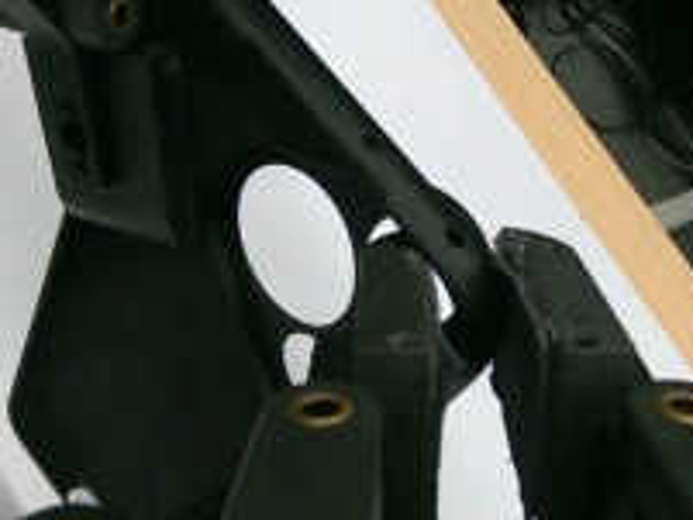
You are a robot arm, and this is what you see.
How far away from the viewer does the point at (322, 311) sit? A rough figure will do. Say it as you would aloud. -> thirteen inches
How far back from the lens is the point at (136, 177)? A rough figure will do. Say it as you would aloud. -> five inches
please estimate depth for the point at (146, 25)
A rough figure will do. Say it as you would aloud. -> five inches
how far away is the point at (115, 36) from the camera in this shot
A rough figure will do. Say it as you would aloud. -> four inches
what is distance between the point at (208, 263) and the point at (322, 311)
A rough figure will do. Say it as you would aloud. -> seven inches
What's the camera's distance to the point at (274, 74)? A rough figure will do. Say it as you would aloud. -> four inches
